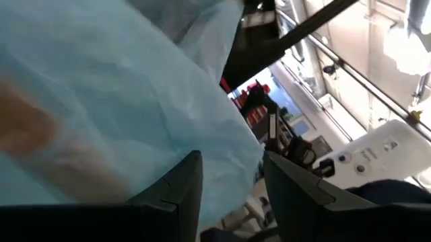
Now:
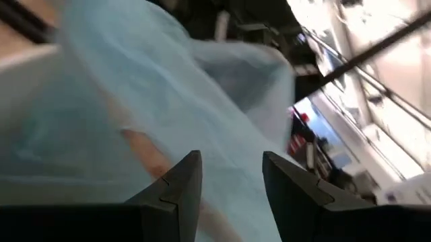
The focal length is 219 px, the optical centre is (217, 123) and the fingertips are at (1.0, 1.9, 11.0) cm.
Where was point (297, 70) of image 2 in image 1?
[251, 18]
